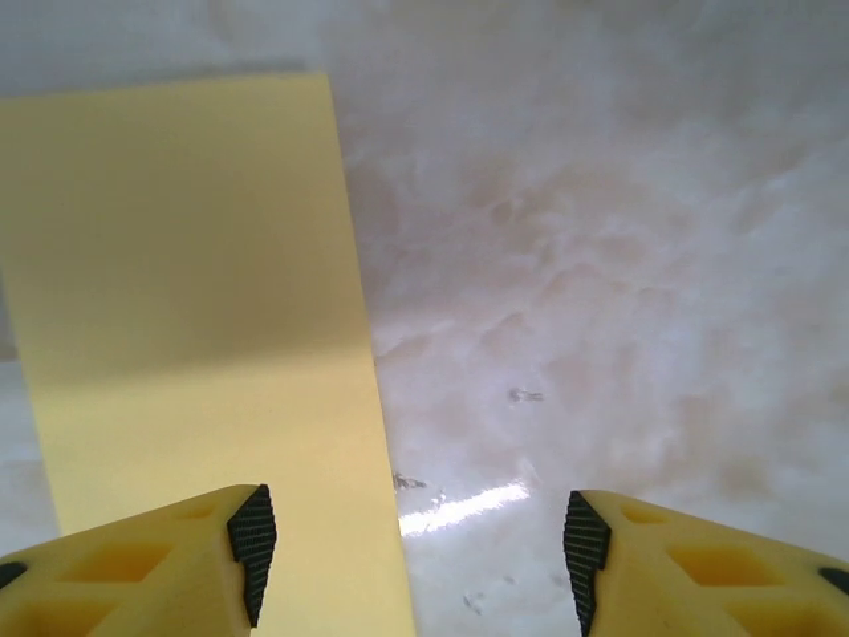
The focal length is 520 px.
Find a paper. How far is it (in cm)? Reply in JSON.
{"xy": [186, 332], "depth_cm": 15.9}
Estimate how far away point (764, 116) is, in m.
0.22
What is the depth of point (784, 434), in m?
0.23
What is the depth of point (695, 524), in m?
0.07
